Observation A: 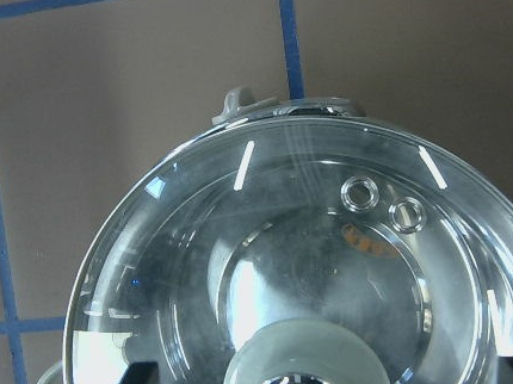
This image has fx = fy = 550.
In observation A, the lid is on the right.
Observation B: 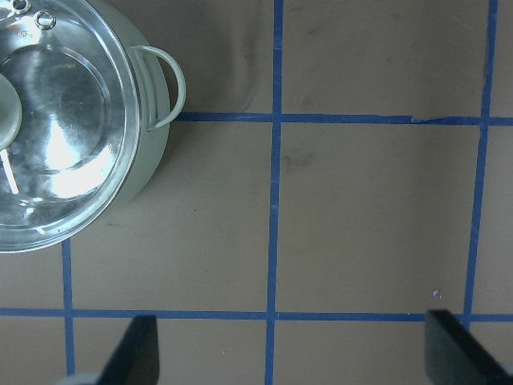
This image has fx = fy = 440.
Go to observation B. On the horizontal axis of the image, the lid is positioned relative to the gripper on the left.
